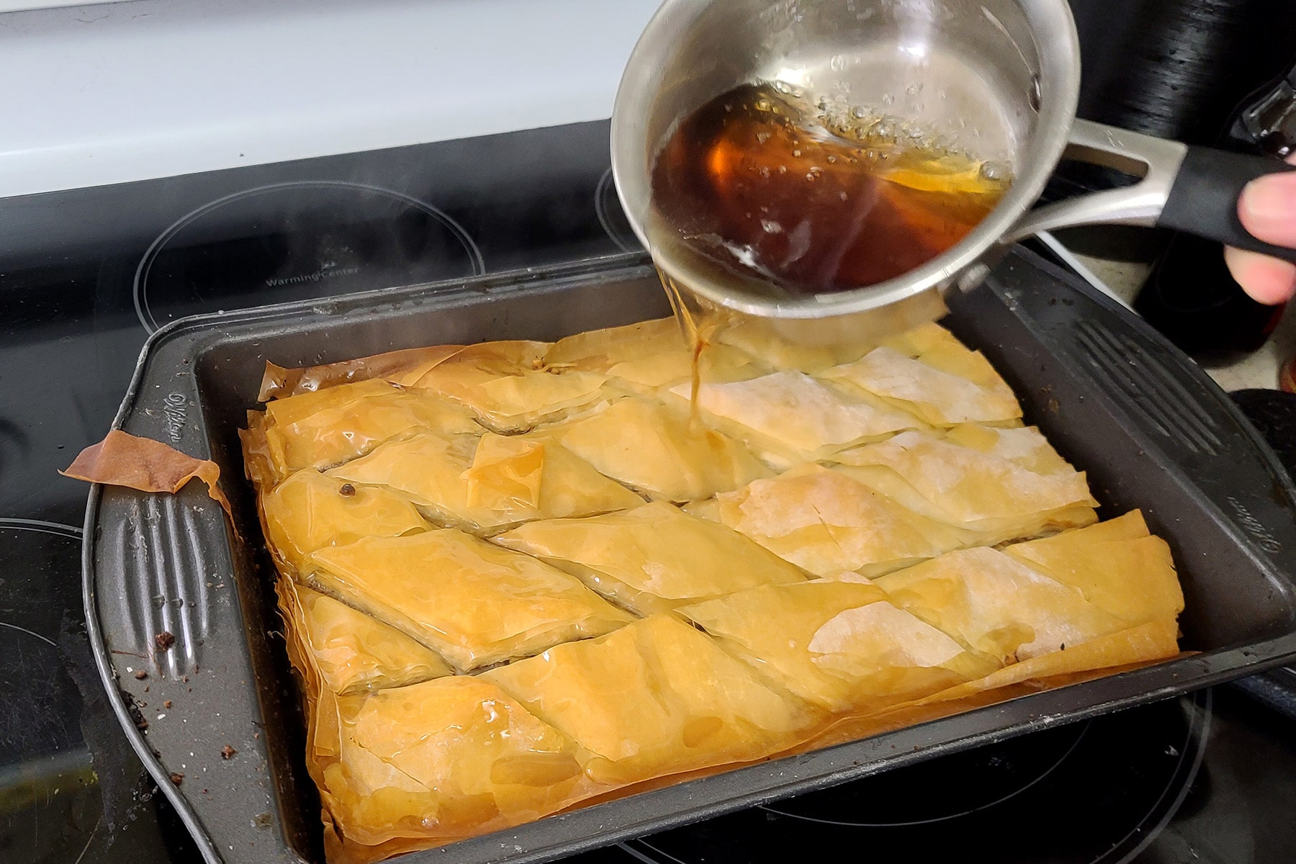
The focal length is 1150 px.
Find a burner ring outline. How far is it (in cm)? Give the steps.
Location: (272, 188)
Endpoints: (140, 258), (448, 214)
Size in pixels = sqrt((448 - 140)^2 + (258 - 214)^2) = 311 px
Actual size ≈ 13.9 cm
Depth = focal length * actual size / size in pixels = 1150 * 13.9 / 311 = 51.4 cm
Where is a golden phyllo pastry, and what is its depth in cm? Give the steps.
Location: (654, 703)
Endpoints: (482, 677), (811, 721)
Size in pixels = sqrt((811 - 482)^2 + (721 - 677)^2) = 332 px
Actual size ≈ 11.0 cm
Depth = focal length * actual size / size in pixels = 1150 * 11.0 / 332 = 38.1 cm
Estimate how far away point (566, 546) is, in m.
0.419
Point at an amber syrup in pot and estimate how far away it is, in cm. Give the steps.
Location: (811, 193)
Endpoints: (654, 186), (998, 201)
Size in pixels = sqrt((998 - 654)^2 + (201 - 186)^2) = 344 px
Actual size ≈ 11.4 cm
Depth = focal length * actual size / size in pixels = 1150 * 11.4 / 344 = 38.1 cm
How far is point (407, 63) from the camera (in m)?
0.567
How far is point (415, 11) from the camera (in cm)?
55.7
